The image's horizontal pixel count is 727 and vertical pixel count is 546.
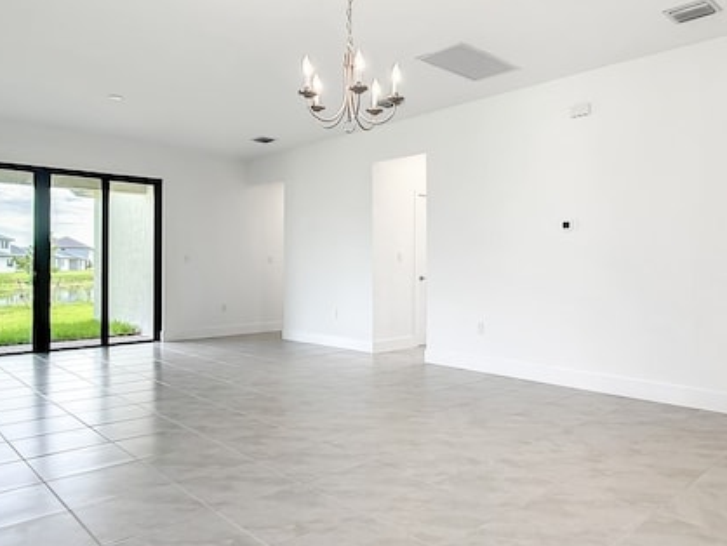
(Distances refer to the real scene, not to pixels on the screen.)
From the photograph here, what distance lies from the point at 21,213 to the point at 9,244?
0.44 m

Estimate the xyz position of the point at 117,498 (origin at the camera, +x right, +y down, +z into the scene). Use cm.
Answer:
(-120, 110, 276)

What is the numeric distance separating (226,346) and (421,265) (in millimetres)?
2980

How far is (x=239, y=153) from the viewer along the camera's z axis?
899 centimetres

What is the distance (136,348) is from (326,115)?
412cm

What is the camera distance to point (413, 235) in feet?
25.3

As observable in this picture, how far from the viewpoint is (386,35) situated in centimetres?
421

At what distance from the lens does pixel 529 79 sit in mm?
5195

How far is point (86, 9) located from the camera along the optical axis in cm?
393

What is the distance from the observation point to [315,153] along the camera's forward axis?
807 centimetres

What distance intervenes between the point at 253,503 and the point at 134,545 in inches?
21.7

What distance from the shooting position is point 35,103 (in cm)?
636

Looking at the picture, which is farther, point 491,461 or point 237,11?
point 237,11

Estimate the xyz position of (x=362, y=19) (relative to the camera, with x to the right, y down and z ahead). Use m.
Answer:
(0.00, -1.81, 3.95)

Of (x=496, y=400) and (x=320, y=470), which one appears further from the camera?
(x=496, y=400)

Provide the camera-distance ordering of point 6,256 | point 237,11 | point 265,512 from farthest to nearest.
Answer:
point 6,256 > point 237,11 > point 265,512

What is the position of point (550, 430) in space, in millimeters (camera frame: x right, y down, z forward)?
(1303, 1090, 3752)

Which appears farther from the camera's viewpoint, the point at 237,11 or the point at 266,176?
the point at 266,176

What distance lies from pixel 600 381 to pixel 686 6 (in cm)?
305

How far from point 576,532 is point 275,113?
556 centimetres

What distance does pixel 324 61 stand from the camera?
4.83m

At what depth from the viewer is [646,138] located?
4579mm

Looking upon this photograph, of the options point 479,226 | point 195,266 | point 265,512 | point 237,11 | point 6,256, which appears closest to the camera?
point 265,512
